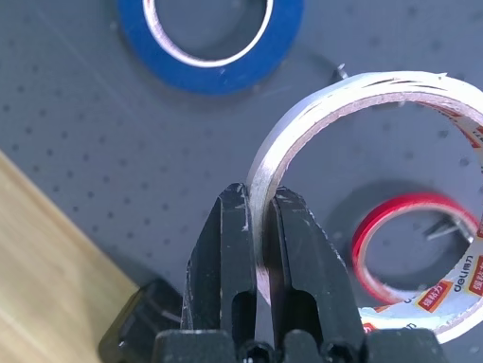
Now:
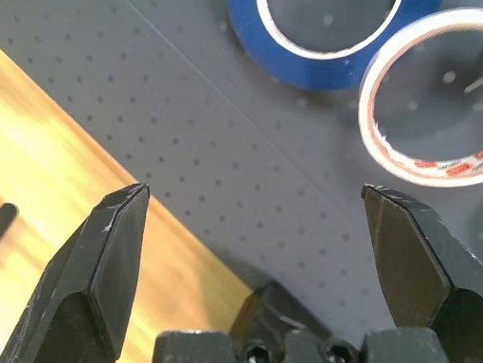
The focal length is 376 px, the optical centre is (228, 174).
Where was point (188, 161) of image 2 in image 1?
[77, 156]
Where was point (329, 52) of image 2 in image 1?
[208, 60]
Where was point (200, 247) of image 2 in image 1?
[87, 243]
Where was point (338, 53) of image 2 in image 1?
[216, 62]
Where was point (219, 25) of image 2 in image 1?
[109, 24]
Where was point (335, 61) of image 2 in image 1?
[213, 69]
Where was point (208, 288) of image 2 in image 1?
[91, 285]
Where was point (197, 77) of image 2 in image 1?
[87, 72]
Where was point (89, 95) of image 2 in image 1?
out of view
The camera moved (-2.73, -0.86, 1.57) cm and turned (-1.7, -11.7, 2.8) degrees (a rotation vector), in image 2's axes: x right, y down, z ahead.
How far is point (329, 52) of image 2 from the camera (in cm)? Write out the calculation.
In image 1: (208, 60)
Lens distortion: small
Without the rotation = (208, 60) rotated by (1.7, 11.7, -2.8) degrees = (279, 46)
Disparity in x = 279 - 329 = -50 px
Pixels from centre = 279 - 228 = 51 px
Depth = (focal length × move right - pixels from centre × move ahead) / disparity = (376 × (-2.73) - 51 × 1.57) / (-50) = (-1026.48 - 80.07) / (-50) = -1106.55 / (-50) = 22.1 cm
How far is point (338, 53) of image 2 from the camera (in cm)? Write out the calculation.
In image 1: (216, 62)
Lens distortion: small
Without the rotation = (216, 62) rotated by (1.7, 11.7, -2.8) degrees = (288, 47)
Disparity in x = 288 - 338 = -50 px
Pixels from centre = 288 - 228 = 60 px
Depth = (focal length × move right - pixels from centre × move ahead) / disparity = (376 × (-2.73) - 60 × 1.57) / (-50) = (-1026.48 - 94.2) / (-50) = -1120.68 / (-50) = 22.4 cm
